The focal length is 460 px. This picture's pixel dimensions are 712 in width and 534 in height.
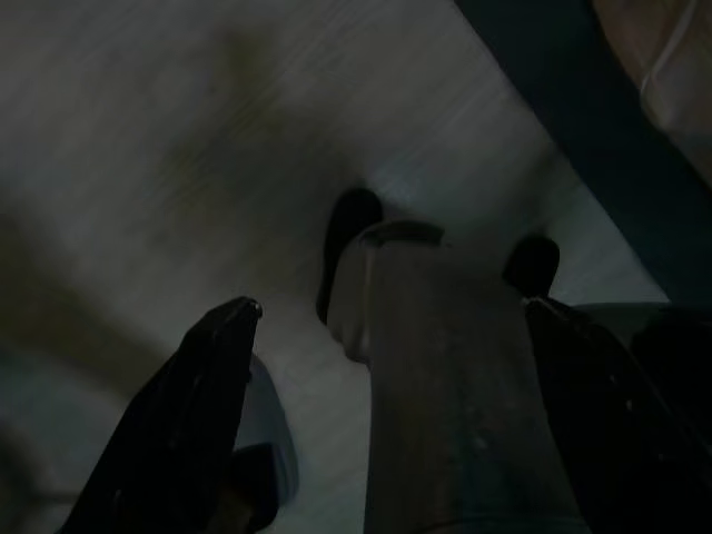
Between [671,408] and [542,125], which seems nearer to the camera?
[671,408]

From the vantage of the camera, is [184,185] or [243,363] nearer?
[243,363]

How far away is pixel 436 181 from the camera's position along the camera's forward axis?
0.605 m

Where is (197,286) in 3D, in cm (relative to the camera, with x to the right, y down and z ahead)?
(-21.7, 2.9, 60.4)

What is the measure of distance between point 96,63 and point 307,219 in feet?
1.013

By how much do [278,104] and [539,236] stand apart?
0.394 meters

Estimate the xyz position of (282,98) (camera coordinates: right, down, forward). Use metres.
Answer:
(-0.097, -0.207, 0.562)

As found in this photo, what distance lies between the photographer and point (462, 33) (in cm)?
55.8

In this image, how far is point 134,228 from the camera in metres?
0.579

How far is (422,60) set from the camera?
56.4 centimetres

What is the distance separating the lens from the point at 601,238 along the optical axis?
652 mm

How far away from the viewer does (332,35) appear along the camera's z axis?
21.49 inches

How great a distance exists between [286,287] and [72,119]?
1.083 ft

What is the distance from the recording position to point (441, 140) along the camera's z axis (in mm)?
594

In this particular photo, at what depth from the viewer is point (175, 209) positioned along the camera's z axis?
1.903 ft

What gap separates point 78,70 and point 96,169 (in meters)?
0.115

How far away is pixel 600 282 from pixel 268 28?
574 mm

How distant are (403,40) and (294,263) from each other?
313 millimetres

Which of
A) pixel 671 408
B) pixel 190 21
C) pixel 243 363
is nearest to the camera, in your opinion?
pixel 671 408

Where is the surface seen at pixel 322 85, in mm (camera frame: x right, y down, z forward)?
(-47, -224, 562)

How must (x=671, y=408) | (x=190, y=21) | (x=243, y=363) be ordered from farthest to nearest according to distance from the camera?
(x=190, y=21) → (x=243, y=363) → (x=671, y=408)

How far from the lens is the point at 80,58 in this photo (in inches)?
20.86

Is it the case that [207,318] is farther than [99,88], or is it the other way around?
[99,88]
